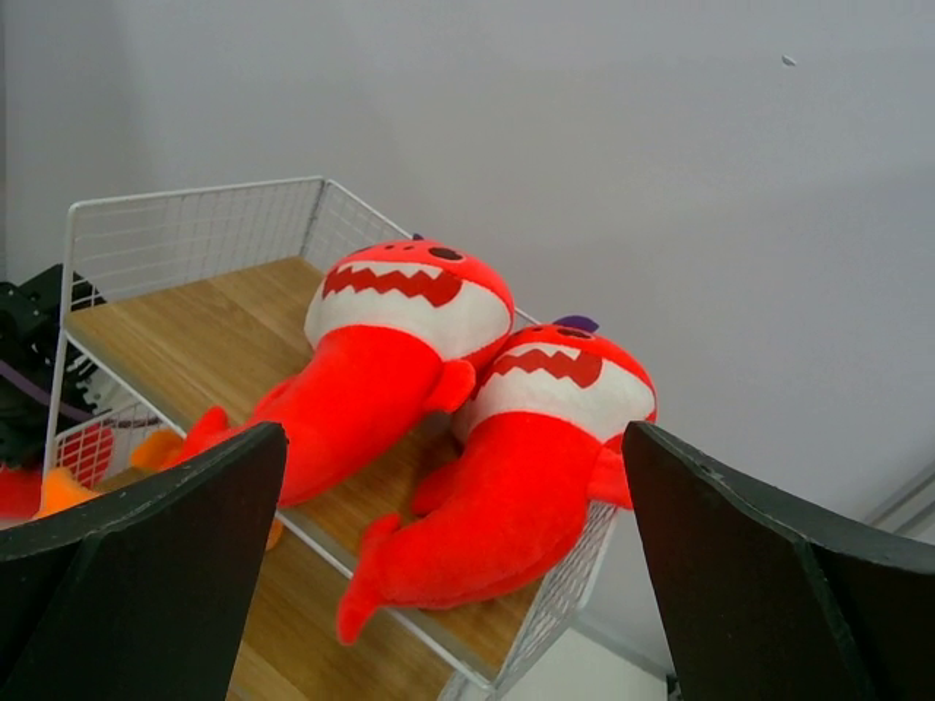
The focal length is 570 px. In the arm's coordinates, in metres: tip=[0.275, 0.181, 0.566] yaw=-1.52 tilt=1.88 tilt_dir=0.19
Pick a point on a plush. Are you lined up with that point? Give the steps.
Plush: at (550, 409)
Spot straight below the gripper: (307, 700)
Error right in the image ≈ 0.072 m
Error up in the image ≈ 0.112 m
Image right, in the arm's axes = (cos(yaw), sin(yaw)) = (cos(-1.52), sin(-1.52)) = (0.051, -0.999)
Image up, in the arm's axes = (-sin(yaw), cos(yaw)) = (0.999, 0.051)
Move = error right × image right + error up × image up = 0.072 × (0.051, -0.999) + 0.112 × (0.999, 0.051) = (0.116, -0.066) m
Target = tip + move = (0.275, 0.181) + (0.116, -0.066) = (0.391, 0.115) m
Distance to move = √(0.116² + (-0.066)²) = 0.133 m
Lined up (within 0.02 m)? 0.133 ≥ 0.02, so no
